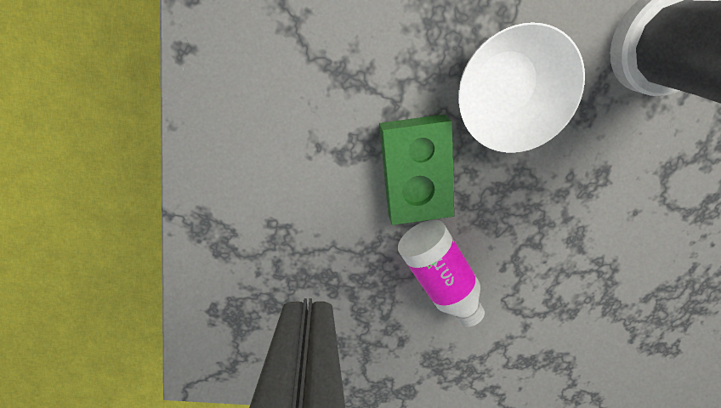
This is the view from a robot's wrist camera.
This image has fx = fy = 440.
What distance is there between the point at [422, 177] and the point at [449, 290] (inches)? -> 4 inches
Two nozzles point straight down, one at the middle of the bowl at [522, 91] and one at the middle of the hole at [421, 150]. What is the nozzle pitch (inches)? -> 4 inches
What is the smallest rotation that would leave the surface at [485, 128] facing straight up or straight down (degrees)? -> 52°
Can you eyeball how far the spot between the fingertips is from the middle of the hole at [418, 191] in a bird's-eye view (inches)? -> 5 inches
